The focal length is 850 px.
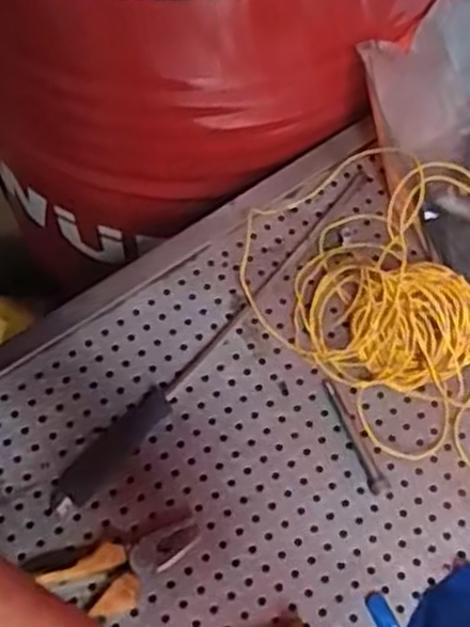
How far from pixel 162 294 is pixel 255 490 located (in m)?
0.185

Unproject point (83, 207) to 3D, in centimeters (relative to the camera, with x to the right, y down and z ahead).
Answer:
(-16.9, -11.9, 94.3)

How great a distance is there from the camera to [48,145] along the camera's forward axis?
893 millimetres

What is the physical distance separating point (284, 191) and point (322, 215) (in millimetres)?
42

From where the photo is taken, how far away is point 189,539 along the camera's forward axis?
66.7 centimetres

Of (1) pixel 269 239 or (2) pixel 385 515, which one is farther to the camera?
(1) pixel 269 239

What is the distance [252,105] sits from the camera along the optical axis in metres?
0.746

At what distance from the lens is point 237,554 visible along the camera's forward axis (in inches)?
26.93

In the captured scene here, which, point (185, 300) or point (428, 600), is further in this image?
point (185, 300)

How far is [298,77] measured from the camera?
740 mm

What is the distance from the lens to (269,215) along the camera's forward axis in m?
0.787

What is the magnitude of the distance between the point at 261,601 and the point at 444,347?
24.7 centimetres

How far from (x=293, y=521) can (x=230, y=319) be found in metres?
0.175

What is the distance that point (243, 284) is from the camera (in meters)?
0.764

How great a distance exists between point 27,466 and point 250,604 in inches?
8.05

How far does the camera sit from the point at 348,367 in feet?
2.421

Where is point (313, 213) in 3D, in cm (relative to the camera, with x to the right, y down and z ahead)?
(7.5, -9.6, 79.6)

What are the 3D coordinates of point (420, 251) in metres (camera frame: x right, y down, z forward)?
(0.173, -0.058, 0.783)

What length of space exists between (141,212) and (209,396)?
264 mm

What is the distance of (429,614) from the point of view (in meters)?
0.664

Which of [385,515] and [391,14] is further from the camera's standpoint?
[391,14]
